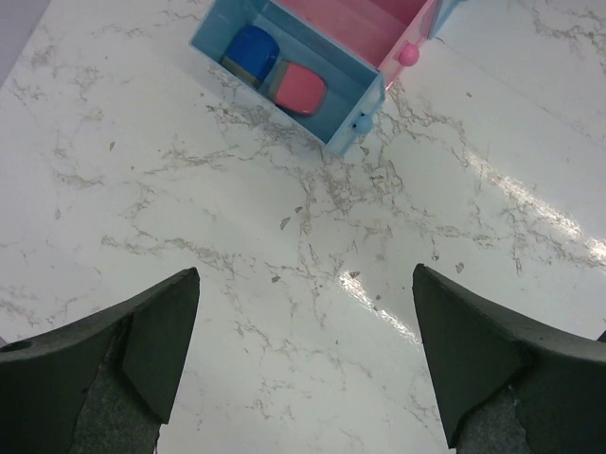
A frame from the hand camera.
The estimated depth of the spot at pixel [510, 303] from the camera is 36.0 centimetres.
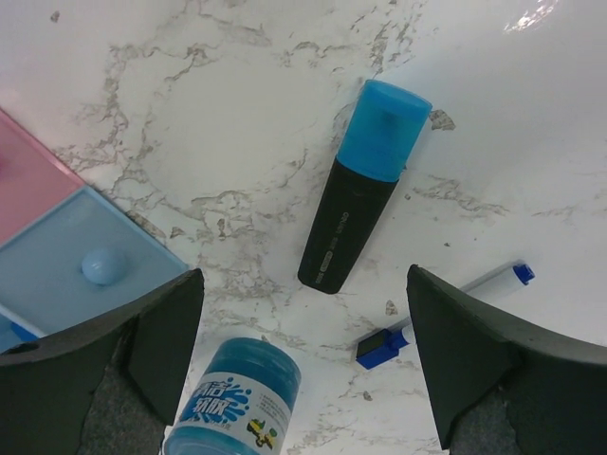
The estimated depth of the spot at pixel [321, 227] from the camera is 17.1 centimetres.
